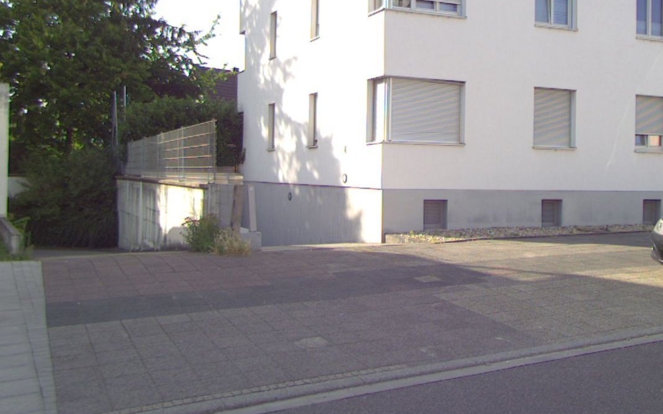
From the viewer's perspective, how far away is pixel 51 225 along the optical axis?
887 inches

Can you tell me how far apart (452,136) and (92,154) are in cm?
1474

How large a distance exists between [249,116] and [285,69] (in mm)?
3510

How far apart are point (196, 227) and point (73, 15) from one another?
17.7m

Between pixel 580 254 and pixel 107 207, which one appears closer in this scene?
pixel 580 254

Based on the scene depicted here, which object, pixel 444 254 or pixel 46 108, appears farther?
pixel 46 108

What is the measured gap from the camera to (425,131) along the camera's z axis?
13.3 meters

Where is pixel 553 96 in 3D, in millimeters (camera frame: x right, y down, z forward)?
(5350, -2533, 14224)

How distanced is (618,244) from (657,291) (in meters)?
3.85

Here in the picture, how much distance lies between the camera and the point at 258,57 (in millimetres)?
19700

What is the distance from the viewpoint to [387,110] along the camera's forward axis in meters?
13.1

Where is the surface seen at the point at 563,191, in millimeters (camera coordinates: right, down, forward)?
(5559, -342, 14269)

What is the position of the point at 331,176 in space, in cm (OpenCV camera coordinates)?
(2, -73, 1491)

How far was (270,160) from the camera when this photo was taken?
18704 mm

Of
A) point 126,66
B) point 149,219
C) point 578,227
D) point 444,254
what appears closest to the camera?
point 444,254

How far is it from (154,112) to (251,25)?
4262mm

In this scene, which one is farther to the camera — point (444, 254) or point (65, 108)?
point (65, 108)

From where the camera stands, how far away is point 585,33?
14202 millimetres

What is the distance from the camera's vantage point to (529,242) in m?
10.8

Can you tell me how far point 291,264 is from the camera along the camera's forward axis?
27.5 feet

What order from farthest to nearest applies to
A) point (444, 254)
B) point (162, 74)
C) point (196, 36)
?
point (196, 36) → point (162, 74) → point (444, 254)

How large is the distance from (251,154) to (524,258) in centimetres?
1292

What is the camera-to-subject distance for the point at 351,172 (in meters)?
14.0
